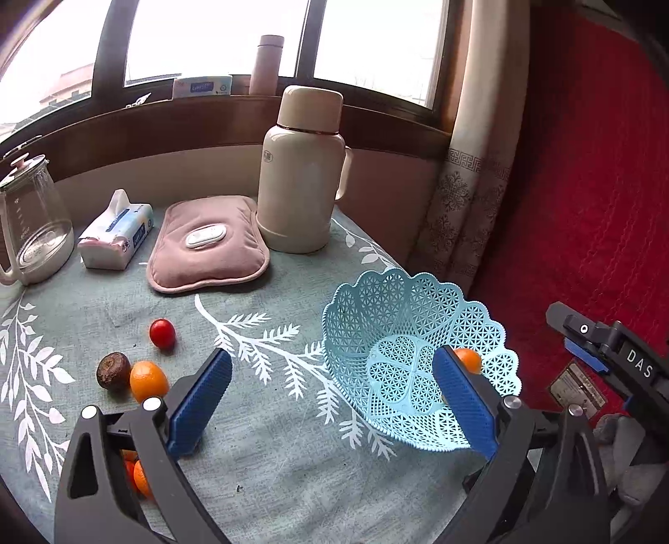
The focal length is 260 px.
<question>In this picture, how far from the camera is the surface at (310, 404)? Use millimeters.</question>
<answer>212 mm</answer>
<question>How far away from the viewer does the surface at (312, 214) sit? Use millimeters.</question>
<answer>371 mm</answer>
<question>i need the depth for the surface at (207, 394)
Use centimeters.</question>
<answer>8.4 cm</answer>
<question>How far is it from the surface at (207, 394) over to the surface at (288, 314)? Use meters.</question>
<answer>0.207 m</answer>
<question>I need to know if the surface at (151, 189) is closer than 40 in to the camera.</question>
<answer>yes</answer>
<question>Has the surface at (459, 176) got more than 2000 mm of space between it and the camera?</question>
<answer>no</answer>
